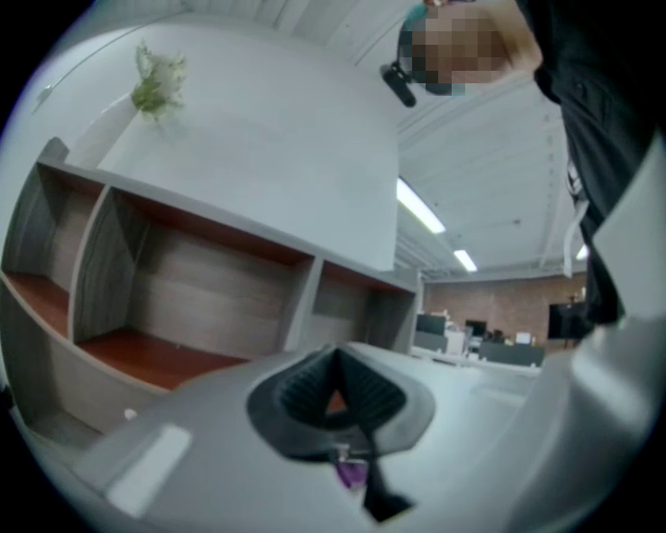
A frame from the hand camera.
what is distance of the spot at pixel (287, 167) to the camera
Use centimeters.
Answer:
33.6 centimeters, roughly.
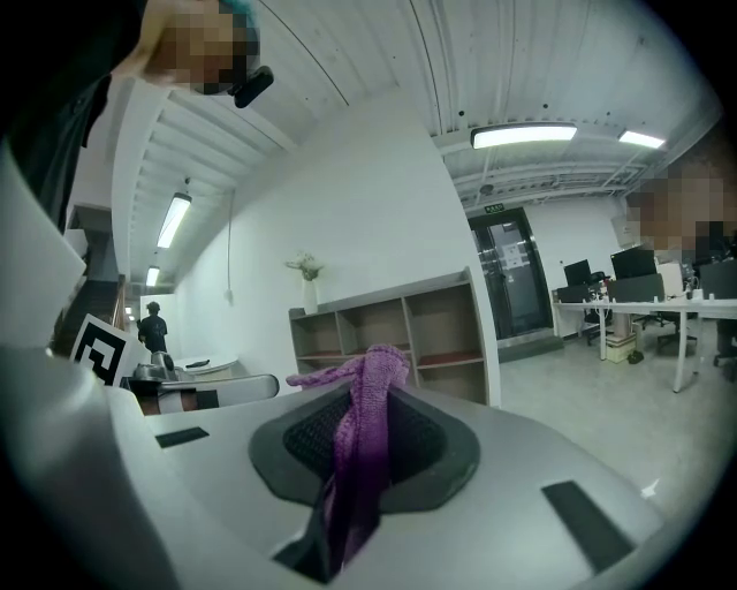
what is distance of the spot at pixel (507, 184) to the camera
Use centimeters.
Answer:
212.6 centimeters, roughly.
